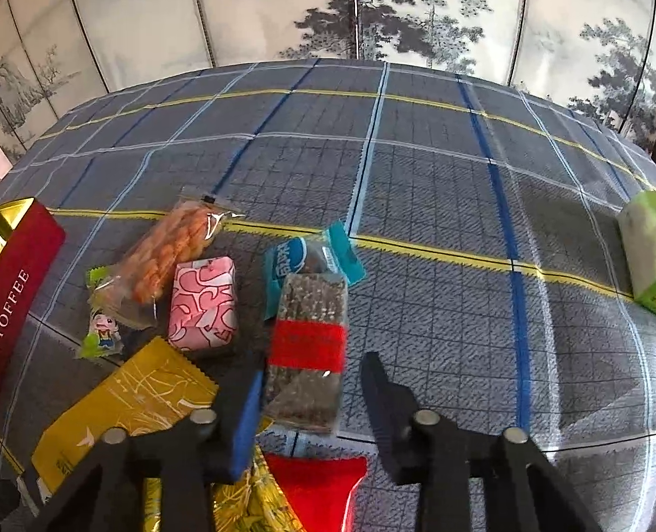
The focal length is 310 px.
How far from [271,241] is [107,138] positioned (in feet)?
1.110

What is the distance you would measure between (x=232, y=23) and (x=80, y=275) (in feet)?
3.077

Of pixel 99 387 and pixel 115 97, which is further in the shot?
pixel 115 97

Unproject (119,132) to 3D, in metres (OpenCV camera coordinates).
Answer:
(-0.280, -0.187, 0.314)

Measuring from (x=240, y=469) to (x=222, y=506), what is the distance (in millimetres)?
38

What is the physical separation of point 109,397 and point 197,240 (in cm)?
10.2

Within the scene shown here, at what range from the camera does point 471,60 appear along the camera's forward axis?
0.687 meters

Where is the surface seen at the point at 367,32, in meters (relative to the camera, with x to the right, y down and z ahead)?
(0.119, -0.656, 0.668)

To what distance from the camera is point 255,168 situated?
0.736 ft

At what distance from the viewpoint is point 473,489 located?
0.318 feet

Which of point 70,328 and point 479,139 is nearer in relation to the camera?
point 70,328

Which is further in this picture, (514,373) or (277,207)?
(277,207)

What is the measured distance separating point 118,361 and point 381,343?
14.4 cm

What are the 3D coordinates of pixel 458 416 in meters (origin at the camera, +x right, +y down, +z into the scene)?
(0.060, 0.067, 0.117)

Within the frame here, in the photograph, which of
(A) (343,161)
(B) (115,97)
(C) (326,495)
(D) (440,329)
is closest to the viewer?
(C) (326,495)

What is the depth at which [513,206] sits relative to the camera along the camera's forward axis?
19.3cm

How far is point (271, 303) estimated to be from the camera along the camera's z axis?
5.63 inches

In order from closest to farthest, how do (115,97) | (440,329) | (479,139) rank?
(440,329) < (479,139) < (115,97)

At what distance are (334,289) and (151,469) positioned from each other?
0.297ft

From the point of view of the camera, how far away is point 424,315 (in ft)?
0.487

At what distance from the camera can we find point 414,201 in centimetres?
19.7

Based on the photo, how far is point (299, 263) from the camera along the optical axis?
13.8cm

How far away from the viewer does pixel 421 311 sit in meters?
0.150
